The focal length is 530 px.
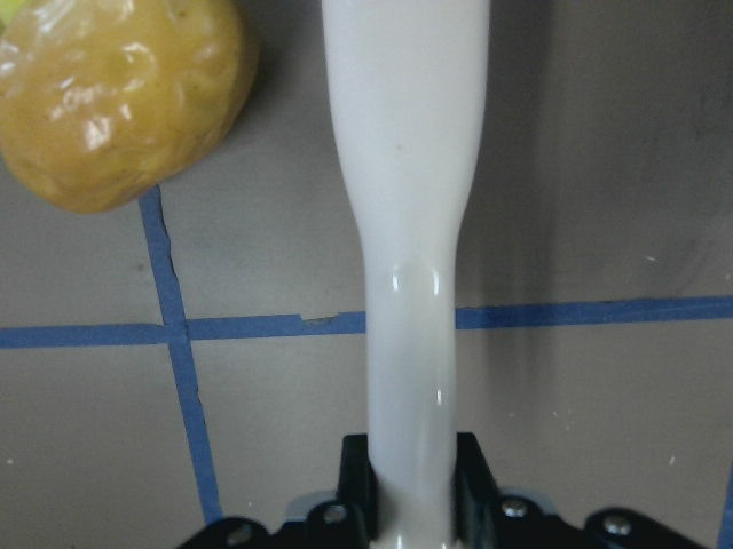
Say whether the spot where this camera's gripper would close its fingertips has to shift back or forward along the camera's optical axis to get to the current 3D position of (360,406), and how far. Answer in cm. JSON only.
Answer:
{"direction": "forward", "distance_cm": 7.4}

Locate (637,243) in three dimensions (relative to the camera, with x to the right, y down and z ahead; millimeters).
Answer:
(103, -13, 204)

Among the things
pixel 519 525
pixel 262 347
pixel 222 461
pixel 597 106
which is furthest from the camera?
pixel 222 461

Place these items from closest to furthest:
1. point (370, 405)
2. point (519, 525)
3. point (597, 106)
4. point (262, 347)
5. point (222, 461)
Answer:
point (519, 525), point (370, 405), point (597, 106), point (262, 347), point (222, 461)

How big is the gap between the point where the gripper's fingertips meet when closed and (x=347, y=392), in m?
0.076

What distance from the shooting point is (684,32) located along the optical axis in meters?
0.179

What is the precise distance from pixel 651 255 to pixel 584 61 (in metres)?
0.078

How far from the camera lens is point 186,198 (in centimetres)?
20.8

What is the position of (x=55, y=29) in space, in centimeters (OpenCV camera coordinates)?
(-8.8, -7.0, 15.0)

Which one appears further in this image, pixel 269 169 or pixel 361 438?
pixel 269 169

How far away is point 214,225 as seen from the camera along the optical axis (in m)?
0.211

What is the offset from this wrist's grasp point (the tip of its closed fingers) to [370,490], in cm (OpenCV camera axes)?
(-1.2, -0.5, -3.0)

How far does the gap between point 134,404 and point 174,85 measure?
6.03 inches

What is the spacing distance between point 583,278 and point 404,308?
0.112 m

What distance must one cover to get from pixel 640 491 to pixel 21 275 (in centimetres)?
28.8

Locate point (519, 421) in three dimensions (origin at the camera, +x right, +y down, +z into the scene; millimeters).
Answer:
(66, 64, 233)

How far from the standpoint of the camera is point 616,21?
17.9cm

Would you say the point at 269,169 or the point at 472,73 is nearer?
the point at 472,73

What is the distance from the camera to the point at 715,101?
7.30 inches

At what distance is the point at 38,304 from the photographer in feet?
0.746

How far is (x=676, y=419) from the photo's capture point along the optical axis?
22.8 centimetres

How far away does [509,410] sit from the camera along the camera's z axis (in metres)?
0.231

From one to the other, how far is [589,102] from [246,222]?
134 mm

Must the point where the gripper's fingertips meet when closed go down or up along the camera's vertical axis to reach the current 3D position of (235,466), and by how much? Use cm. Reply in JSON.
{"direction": "down", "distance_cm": 3.1}

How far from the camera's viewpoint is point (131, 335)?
0.229 meters

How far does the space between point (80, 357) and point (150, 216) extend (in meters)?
0.076

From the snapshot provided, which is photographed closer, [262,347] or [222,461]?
[262,347]
